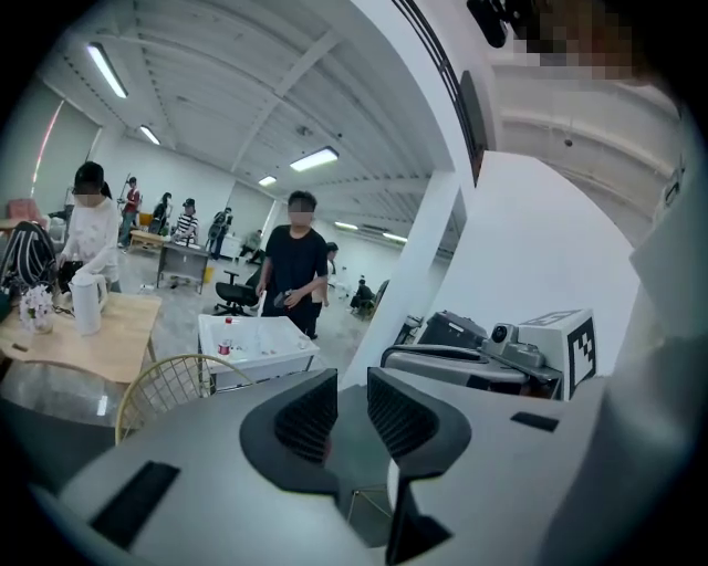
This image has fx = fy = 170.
farther of the spot at pixel (259,146) and the spot at pixel (439,291): The spot at pixel (259,146)
the spot at pixel (211,178)/the spot at pixel (490,239) closer to camera: The spot at pixel (490,239)
which nearer the spot at pixel (280,168) vs the spot at pixel (308,353): The spot at pixel (308,353)
camera range to the spot at pixel (228,266): 4.17 m
the spot at pixel (259,146)–the spot at pixel (490,239) distance: 4.21 m
d(the spot at pixel (308,353), the spot at pixel (280,168)): 4.17 m
